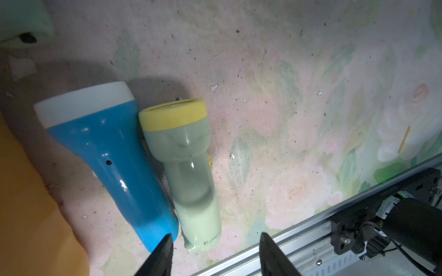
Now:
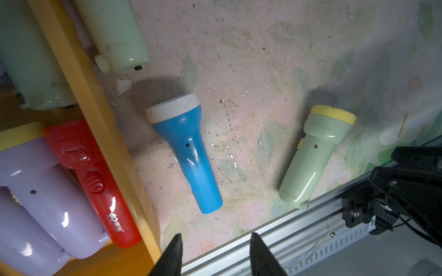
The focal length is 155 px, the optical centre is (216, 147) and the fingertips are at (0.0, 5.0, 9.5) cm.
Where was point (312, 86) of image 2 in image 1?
[301, 87]
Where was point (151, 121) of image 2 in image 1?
[43, 125]
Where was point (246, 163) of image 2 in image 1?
[215, 181]
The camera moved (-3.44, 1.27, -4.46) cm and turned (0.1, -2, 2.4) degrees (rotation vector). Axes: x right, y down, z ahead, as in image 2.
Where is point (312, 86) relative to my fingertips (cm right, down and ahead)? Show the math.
In image 1: (301, 87)
Lens distortion: small
Without the rotation = (301, 87) rotated by (-0.1, 2, -2.4) degrees = (305, 82)
Parallax in x = 305 - 312 = -7 px, too small to triangulate
Depth by eye: about 19.7 cm
Right of the camera: about 12.3 cm
Down from the camera: about -7.2 cm
From the fingertips = (right, down, depth) - fingertips = (12.3, -7.2, 19.7) - (0.0, 5.0, 9.5) = (12.3, -12.2, 10.2) cm
Is that point where the fingertips would close? no
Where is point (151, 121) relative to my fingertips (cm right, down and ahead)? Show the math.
In image 1: (43, 125)
Lens distortion: small
Without the rotation = (43, 125) rotated by (-0.1, 2, -2.4) degrees = (54, 133)
Parallax in x = 54 - 151 = -97 px
Pixels from centre = 54 - 216 = -162 px
Depth = (focal length * move right - pixels from centre * move ahead) / parallax = (155 * (-3.44) - (-162) * (-4.46)) / (-97) = (-533.2 - 722.52) / (-97) = -1255.72 / (-97) = 12.9 cm
Right of the camera: about -5.4 cm
Down from the camera: about -2.0 cm
From the fingertips = (right, down, depth) - fingertips = (-5.4, -2.0, 12.9) - (0.0, 5.0, 9.5) = (-5.4, -7.0, 3.4) cm
Is that point where the fingertips would close? no
